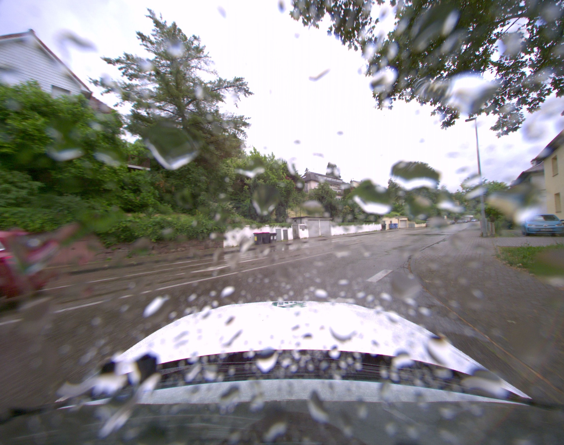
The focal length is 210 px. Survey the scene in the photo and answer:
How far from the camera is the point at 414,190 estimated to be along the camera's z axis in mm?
72352

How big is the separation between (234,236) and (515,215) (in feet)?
116

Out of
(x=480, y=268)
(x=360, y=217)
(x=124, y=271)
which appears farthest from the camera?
(x=360, y=217)

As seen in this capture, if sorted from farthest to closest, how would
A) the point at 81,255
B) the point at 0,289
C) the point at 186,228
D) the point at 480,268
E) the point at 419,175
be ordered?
1. the point at 419,175
2. the point at 186,228
3. the point at 81,255
4. the point at 480,268
5. the point at 0,289

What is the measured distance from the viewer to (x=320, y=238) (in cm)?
2359

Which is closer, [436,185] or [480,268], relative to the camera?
[480,268]

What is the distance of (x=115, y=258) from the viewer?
11.4 meters

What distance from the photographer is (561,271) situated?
182 inches

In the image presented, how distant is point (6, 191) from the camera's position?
924 centimetres

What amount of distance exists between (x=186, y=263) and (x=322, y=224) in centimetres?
1794

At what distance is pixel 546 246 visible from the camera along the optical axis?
7.07 meters

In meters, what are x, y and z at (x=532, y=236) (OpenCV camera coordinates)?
(15.05, 0.94, 12.89)

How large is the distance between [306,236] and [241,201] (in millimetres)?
9139

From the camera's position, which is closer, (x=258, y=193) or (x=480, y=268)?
(x=480, y=268)

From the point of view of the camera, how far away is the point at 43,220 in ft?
30.5

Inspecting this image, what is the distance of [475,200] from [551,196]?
41.2ft

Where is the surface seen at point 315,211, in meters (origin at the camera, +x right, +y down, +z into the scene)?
(6.05, -1.93, 43.17)

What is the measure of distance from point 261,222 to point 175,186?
26.2ft

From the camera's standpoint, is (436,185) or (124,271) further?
(436,185)

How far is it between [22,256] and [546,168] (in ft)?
108

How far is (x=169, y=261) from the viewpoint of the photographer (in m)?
11.4

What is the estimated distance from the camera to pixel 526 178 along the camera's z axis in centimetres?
2721

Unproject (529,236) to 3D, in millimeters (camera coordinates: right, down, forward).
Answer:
(14954, 946, 12978)
